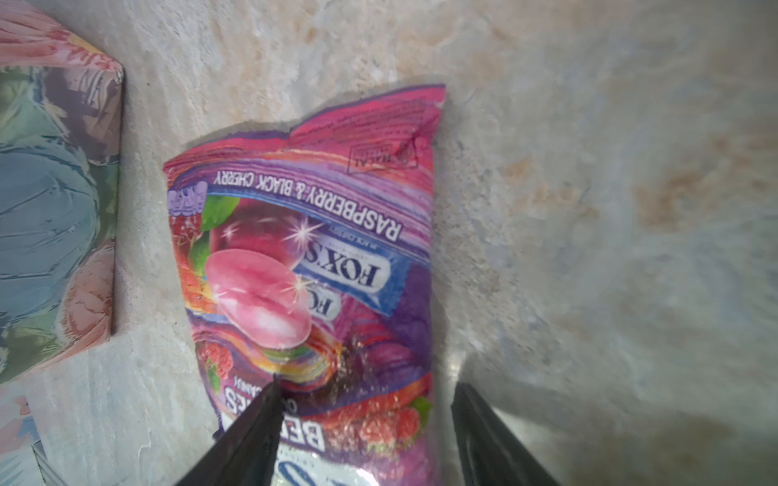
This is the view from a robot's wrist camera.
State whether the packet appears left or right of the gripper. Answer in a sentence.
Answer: Pretty sure it's left.
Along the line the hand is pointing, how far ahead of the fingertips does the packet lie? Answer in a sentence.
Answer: The packet is 0.7 in ahead.
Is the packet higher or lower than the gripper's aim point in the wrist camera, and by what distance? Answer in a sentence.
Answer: I'd say 2.3 in up.
